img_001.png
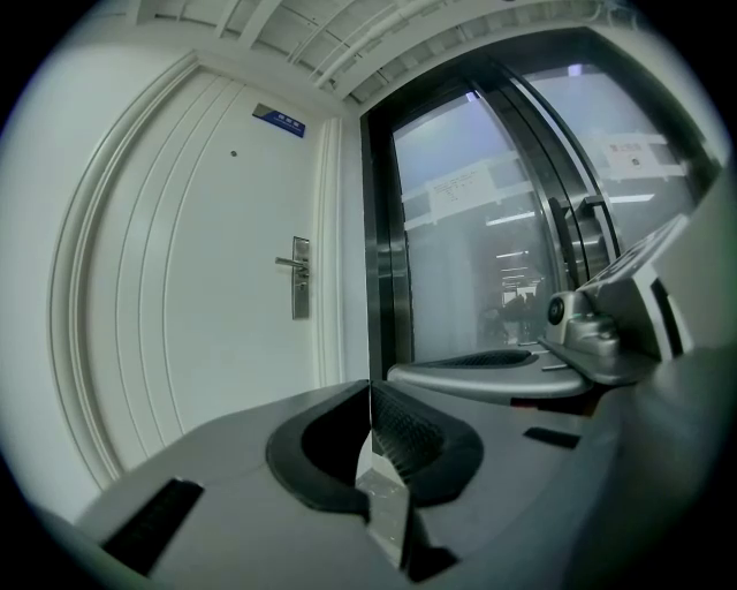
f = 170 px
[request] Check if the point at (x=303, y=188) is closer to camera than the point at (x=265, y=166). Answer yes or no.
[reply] no
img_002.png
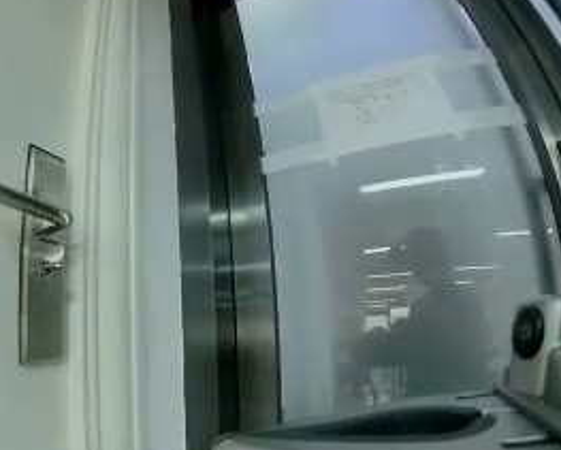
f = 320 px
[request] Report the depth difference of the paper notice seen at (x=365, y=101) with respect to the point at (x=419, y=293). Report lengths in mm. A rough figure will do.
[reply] 165
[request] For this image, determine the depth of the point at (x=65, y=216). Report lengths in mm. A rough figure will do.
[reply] 372
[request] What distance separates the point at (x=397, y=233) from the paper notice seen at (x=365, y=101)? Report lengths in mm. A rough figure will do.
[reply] 351
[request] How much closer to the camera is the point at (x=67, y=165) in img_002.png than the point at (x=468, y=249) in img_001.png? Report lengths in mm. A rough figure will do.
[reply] 222
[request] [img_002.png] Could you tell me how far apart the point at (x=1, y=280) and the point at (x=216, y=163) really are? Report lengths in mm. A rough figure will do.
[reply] 624
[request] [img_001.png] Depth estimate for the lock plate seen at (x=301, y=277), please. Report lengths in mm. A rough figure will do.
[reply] 649
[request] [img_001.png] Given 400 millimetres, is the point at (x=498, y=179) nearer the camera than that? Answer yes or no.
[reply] no
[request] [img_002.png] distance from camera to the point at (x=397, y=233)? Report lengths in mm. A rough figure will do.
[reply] 754
